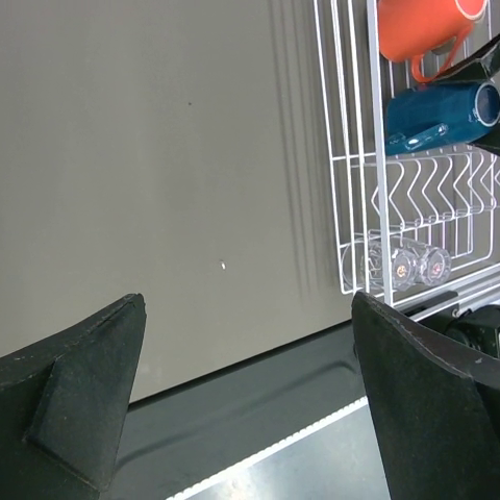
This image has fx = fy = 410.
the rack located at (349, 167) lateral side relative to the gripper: Right
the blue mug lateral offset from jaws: Right: 21.6 cm
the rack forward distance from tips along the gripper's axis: 33.6 cm
